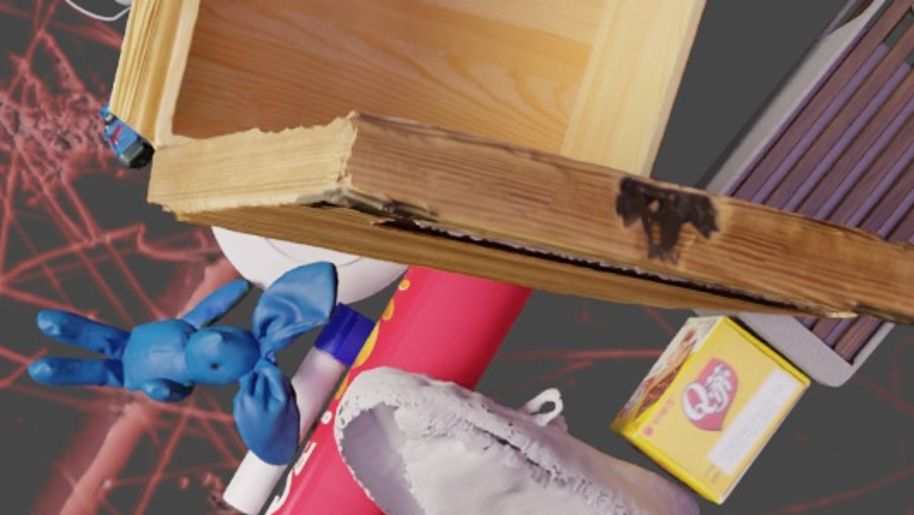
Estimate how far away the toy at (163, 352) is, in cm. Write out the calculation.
Endpoints: (36, 316), (331, 316)
Actual span ≈ 16.6 cm
Span in the image = 331 − 36 = 295 px
Focal length ≈ 1570 px
Distance = focal length × actual span / span in the image = 1570 × 16.6 / 295 = 88.3 cm
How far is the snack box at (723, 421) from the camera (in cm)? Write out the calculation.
Endpoints: (757, 337), (661, 468)
Actual span ≈ 9.0 cm
Span in the image = √((757 − 661)² + (468 − 337)²) = 162 px
Distance = focal length × actual span / span in the image = 1570 × 9.0 / 162 = 87.2 cm
